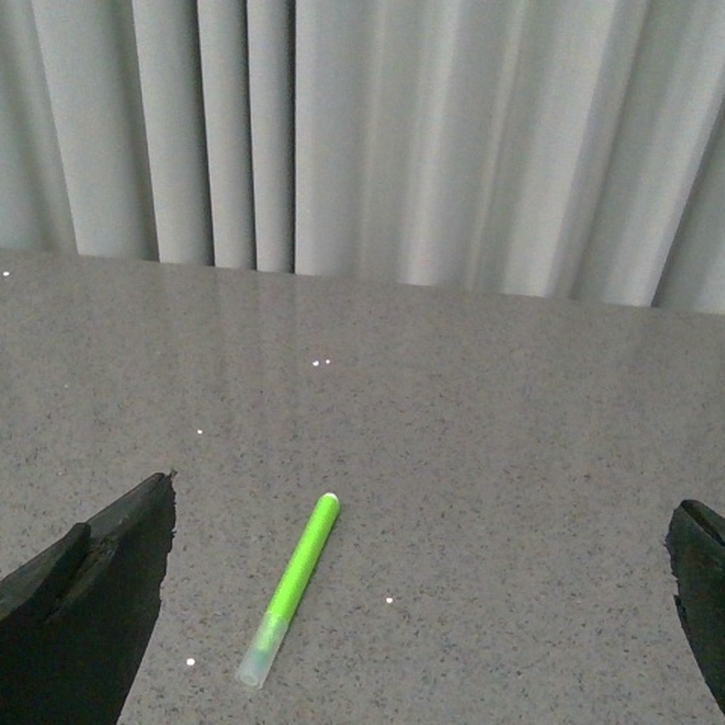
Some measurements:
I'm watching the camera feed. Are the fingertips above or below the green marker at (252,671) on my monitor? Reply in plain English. The fingertips appear above the green marker at (252,671) in the picture.
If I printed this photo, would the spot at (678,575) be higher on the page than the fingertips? No.
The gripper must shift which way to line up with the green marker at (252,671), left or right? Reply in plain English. To grasp the green marker at (252,671), the jaws have to slide left.
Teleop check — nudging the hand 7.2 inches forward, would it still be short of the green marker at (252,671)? No
